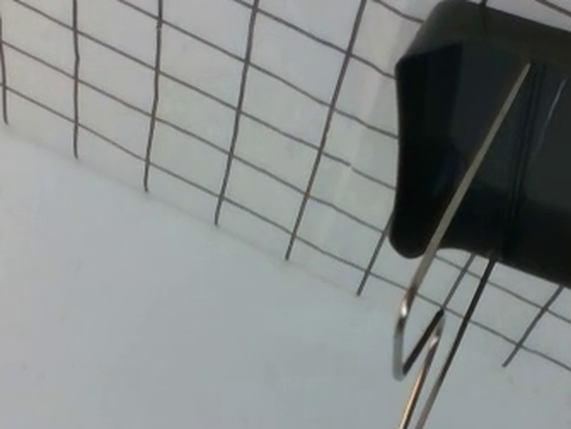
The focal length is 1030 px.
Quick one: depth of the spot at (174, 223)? 646 millimetres
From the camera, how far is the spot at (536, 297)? 550 millimetres
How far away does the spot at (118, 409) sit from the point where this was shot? 581 millimetres
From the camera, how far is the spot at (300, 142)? 541 millimetres
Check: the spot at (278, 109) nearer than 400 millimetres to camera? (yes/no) no
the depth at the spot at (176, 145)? 596 millimetres
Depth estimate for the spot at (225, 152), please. 578 millimetres
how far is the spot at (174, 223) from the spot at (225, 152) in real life 86 millimetres
